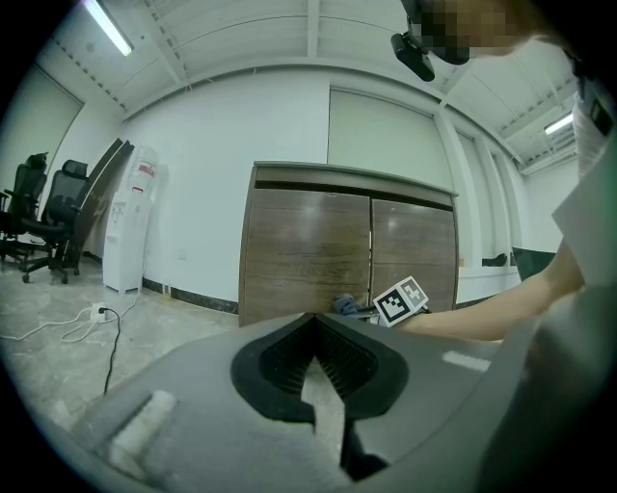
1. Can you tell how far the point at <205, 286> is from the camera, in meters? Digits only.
0.893
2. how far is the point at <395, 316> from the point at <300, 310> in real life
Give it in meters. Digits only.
0.243
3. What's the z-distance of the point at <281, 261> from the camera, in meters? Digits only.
0.390
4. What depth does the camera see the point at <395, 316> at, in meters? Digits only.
0.239
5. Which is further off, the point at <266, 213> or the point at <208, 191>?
point at <208, 191>
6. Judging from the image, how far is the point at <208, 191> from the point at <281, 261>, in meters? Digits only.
1.005
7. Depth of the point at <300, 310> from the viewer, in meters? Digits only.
0.382
